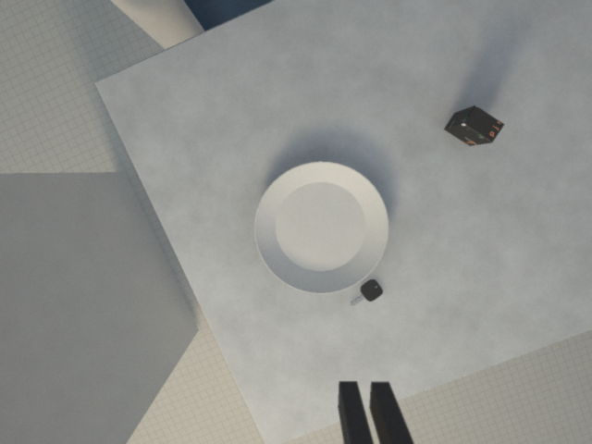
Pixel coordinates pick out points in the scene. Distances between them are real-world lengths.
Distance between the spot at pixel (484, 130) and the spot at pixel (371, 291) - 23.3 centimeters
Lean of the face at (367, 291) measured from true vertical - 89°
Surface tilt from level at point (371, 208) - 34°
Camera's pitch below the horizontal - 82°
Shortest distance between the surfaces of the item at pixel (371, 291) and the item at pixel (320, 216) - 2.4 centimeters
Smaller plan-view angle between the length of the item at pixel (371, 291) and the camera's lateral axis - 36°
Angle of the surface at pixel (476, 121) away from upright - 90°
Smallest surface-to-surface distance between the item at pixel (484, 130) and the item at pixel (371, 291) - 20.6 centimeters
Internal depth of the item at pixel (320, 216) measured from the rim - 1.7 centimeters
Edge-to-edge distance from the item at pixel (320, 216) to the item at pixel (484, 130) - 11.2 centimeters
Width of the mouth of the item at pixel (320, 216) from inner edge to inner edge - 16.3 centimeters
